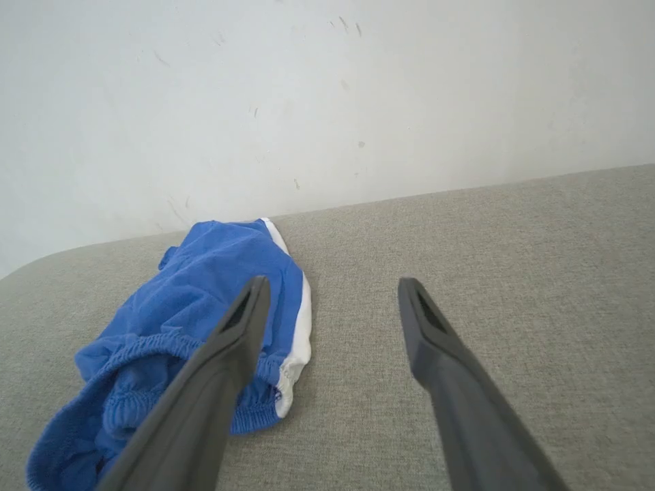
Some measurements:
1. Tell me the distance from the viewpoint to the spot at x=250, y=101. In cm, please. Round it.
52 centimeters
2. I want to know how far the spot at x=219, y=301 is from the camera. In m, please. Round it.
0.24 meters
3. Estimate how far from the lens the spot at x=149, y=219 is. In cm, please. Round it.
70 centimeters
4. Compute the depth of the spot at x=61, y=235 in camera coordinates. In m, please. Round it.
0.77 meters
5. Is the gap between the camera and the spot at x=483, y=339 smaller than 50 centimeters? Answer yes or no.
yes
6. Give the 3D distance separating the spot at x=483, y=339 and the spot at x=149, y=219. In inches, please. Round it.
27 inches
